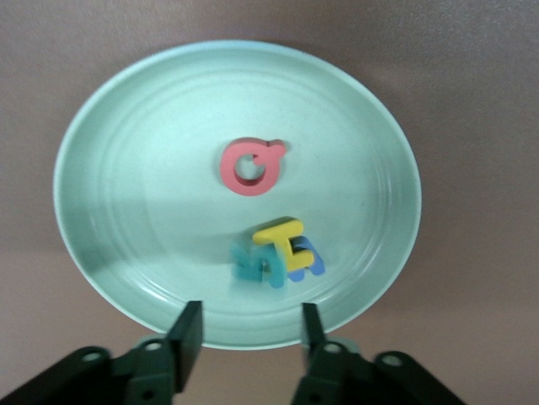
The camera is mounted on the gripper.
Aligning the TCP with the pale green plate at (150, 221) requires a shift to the left.
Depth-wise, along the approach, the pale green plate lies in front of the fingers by 1.7 inches.
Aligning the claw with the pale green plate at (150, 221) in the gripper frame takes 2.6 inches to the left and 1.9 inches up.
